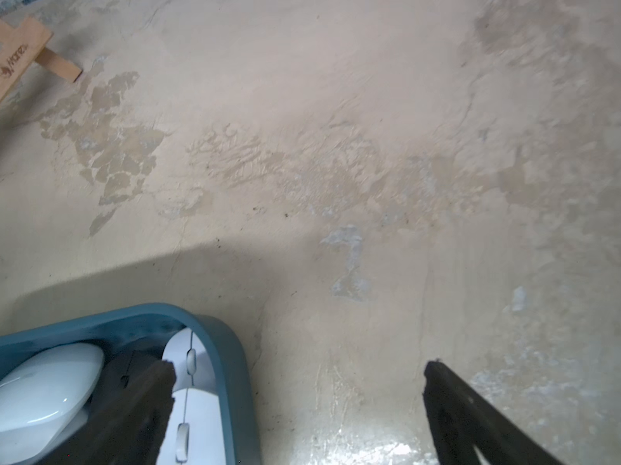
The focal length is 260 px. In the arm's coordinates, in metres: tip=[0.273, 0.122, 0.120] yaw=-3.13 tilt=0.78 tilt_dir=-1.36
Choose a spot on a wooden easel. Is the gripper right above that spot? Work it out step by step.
Wooden easel: pixel (25, 41)
Where the gripper would land: (326, 347)
Offset right in the image ≈ -0.280 m
Offset up in the image ≈ 0.254 m
Image right, in the arm's axes = (cos(yaw), sin(yaw)) = (cos(-3.13), sin(-3.13)) = (-1.000, -0.012)
Image up, in the arm's axes = (-sin(yaw), cos(yaw)) = (0.012, -1.000)
Move = offset right × image right + offset up × image up = -0.280 × (-1.000, -0.012) + 0.254 × (0.012, -1.000) = (0.283, -0.251) m
New position = tip + move = (0.273, 0.122) + (0.283, -0.251) = (0.556, -0.129) m
Distance to move = √(0.283² + (-0.251)²) = 0.378 m
Lined up (within 0.02 m)? 0.378 ≥ 0.02, so no
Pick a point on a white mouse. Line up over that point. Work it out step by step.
White mouse: pixel (27, 409)
Where the gripper would land: (326, 347)
Offset right in the image ≈ -0.185 m
Offset up in the image ≈ -0.035 m
Image right, in the arm's axes = (cos(yaw), sin(yaw)) = (cos(-3.13), sin(-3.13)) = (-1.000, -0.012)
Image up, in the arm's axes = (-sin(yaw), cos(yaw)) = (0.012, -1.000)
Move = offset right × image right + offset up × image up = -0.185 × (-1.000, -0.012) + (-0.035) × (0.012, -1.000) = (0.185, 0.037) m
New position = tip + move = (0.273, 0.122) + (0.185, 0.037) = (0.458, 0.159) m
Distance to move = √(0.185² + 0.037²) = 0.189 m
Lined up before the move (within 0.02 m)? 0.189 ≥ 0.02, so no
